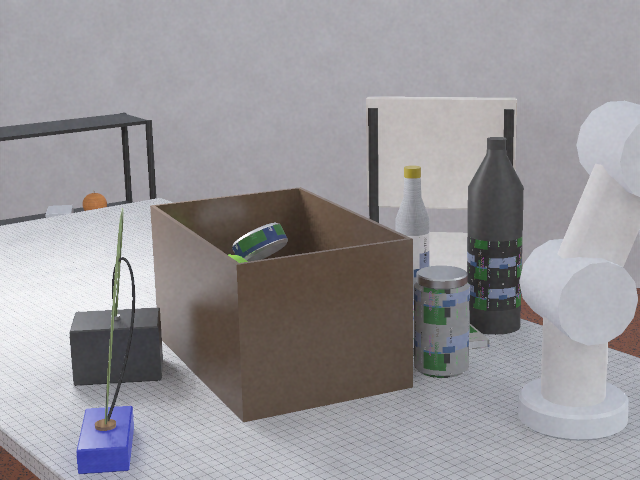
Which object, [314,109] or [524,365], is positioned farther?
[314,109]

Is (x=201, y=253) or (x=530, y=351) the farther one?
(x=530, y=351)

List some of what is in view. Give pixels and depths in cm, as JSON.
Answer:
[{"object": "jar", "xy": [441, 321], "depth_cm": 165.2}]

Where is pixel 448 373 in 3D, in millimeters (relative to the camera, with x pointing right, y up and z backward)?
(186, -193, -1673)

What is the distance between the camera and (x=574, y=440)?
1.468m

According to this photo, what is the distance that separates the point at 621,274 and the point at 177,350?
705 mm

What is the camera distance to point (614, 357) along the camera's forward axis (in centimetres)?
174.5

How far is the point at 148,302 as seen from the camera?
6.739 feet

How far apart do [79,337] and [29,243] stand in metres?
0.858

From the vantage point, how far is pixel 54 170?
4.630m

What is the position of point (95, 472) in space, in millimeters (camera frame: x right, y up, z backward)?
(-274, -283, -1407)

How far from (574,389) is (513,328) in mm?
386

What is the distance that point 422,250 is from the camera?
6.631 ft

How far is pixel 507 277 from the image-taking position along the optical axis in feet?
6.006

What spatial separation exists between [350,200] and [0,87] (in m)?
1.467

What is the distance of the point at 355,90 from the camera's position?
4.299 metres

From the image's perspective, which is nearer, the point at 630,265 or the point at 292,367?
the point at 292,367

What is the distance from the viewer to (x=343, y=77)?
4.295m
